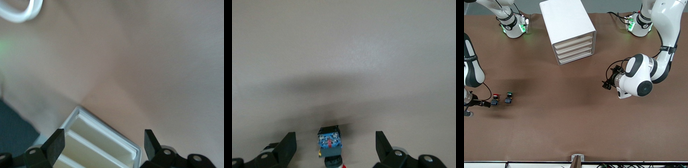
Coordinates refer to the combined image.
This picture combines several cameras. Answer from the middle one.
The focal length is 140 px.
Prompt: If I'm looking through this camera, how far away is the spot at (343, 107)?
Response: Around 23.7 centimetres.

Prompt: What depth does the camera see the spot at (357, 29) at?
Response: Around 22.3 centimetres.

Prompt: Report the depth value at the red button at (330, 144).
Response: Around 21.3 centimetres.

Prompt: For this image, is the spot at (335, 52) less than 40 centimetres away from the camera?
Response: Yes.

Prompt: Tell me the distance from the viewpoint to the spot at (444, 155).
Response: Around 24.8 centimetres.

